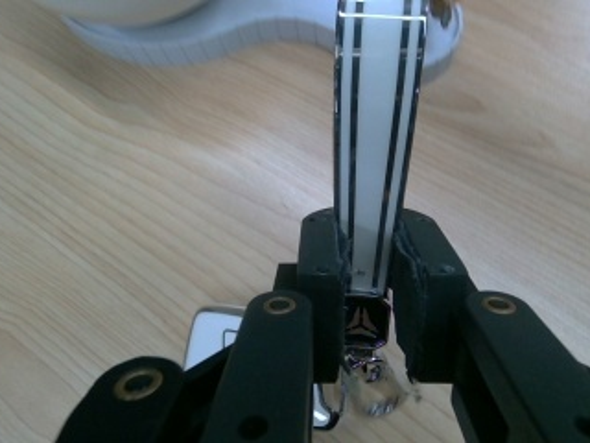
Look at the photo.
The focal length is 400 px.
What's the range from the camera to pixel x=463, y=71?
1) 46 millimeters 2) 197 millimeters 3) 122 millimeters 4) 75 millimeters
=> 2
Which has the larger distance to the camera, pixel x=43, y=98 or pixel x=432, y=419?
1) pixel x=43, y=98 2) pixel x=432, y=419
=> 1
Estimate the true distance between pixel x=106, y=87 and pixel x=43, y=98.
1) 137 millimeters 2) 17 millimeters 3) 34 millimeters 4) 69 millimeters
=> 3
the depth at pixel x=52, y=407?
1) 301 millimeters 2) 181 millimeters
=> 2
